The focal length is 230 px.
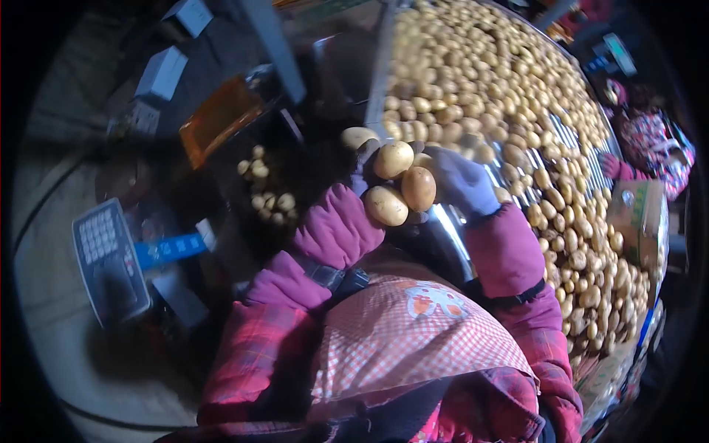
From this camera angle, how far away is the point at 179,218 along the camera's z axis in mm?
1171

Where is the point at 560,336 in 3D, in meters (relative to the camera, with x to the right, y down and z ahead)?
(0.267, 0.146, 0.181)

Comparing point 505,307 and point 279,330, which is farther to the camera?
point 505,307

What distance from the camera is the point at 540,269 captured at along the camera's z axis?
0.774ft

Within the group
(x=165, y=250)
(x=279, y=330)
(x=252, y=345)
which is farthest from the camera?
(x=165, y=250)

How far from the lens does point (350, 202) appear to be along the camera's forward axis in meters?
0.287

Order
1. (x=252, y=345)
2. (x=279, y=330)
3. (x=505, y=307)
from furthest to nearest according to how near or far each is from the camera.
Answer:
(x=505, y=307), (x=279, y=330), (x=252, y=345)

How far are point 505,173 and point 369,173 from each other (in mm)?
366

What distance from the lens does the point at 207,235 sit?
667mm

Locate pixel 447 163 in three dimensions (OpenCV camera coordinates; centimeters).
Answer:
(11.3, -7.9, 26.7)

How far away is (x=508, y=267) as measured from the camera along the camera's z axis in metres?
0.237

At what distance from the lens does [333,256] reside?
0.951 feet

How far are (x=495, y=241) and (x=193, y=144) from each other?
0.891 m

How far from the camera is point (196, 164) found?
1.924 ft

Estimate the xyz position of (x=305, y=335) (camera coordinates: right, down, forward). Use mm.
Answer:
(-58, 119, 224)

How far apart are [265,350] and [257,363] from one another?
0.062ft

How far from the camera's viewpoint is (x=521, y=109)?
15.85 inches

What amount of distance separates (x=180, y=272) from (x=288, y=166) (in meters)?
1.346

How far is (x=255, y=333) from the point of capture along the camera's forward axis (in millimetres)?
194

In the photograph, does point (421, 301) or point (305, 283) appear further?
point (305, 283)

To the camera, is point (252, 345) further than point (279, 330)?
No

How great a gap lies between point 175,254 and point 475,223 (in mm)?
707

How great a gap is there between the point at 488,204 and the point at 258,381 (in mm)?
314
